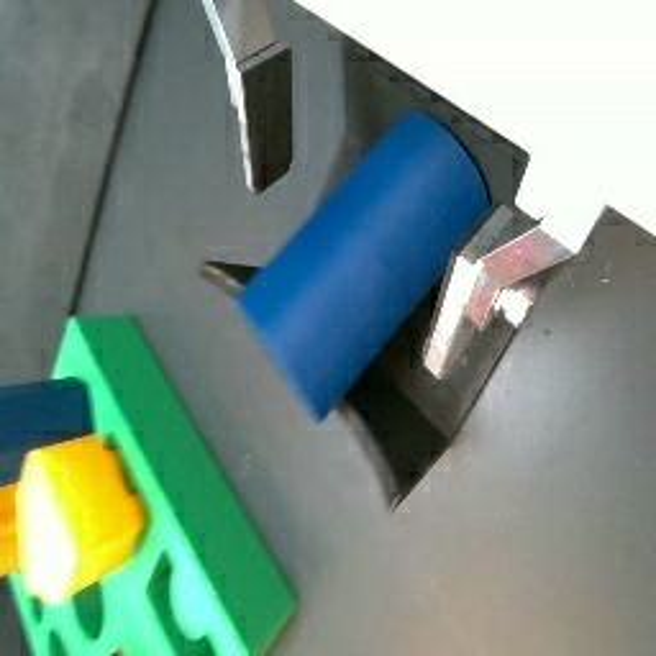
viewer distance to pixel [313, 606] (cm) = 25.5
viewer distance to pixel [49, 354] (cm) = 41.1
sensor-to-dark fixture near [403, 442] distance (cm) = 17.4
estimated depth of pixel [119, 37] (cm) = 31.8
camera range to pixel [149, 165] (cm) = 33.0
